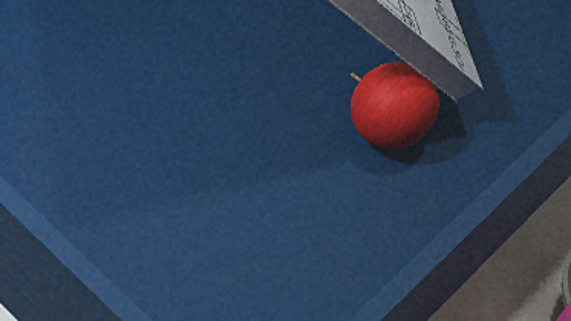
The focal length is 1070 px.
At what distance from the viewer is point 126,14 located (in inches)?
30.80

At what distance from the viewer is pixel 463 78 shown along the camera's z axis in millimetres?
723

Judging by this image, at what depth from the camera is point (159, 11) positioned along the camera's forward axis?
78.9cm

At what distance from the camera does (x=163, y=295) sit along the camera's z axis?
2.129ft

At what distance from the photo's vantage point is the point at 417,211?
719 mm

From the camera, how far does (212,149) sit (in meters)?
0.721
